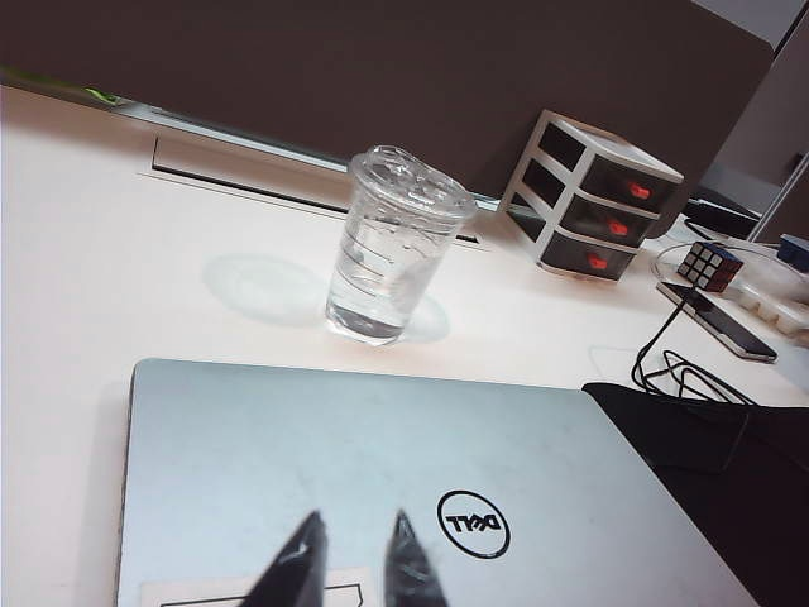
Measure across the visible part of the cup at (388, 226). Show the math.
True span ~ 13.7 cm
Opposite edges: (331, 322), (426, 164)
Span in pixels = sqrt((426 - 331)**2 + (322 - 164)**2) = 184 px
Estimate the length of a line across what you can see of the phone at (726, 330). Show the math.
True span ~ 16.4 cm
Opposite edges: (665, 282), (766, 361)
Span in pixels = sqrt((766 - 665)**2 + (361 - 282)**2) = 128 px
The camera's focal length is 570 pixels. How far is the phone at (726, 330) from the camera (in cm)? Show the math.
Depth = focal length * true span / span in pixels = 570 * 16.4 / 128 = 73.0 cm
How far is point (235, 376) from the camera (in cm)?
31.6
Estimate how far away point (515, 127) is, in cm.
76.3
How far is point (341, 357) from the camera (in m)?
0.404
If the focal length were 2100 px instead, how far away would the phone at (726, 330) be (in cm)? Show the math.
Depth = focal length * true span / span in pixels = 2100 * 16.4 / 128 = 269.1 cm
